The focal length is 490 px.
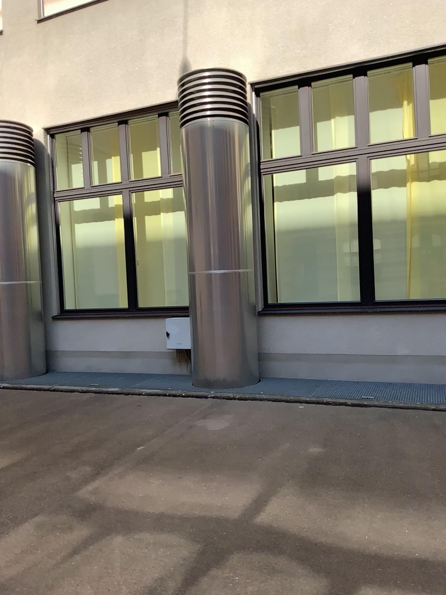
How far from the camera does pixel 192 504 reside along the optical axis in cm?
289

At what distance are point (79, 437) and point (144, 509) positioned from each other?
152cm

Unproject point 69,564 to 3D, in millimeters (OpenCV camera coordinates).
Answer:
(-734, 1280, 2354)

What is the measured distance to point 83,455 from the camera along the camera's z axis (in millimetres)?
3758

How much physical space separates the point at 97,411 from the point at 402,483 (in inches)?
118

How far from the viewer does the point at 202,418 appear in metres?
4.52

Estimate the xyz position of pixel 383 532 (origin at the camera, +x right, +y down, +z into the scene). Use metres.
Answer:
(0.81, 1.20, 2.50)

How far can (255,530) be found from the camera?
2576 millimetres

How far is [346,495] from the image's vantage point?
2.91 m

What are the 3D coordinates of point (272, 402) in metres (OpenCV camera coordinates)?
(0.47, 1.05, 4.90)

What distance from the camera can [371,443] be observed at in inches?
144

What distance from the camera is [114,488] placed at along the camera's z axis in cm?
316

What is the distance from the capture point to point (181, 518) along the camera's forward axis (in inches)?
108

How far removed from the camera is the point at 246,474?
327 cm
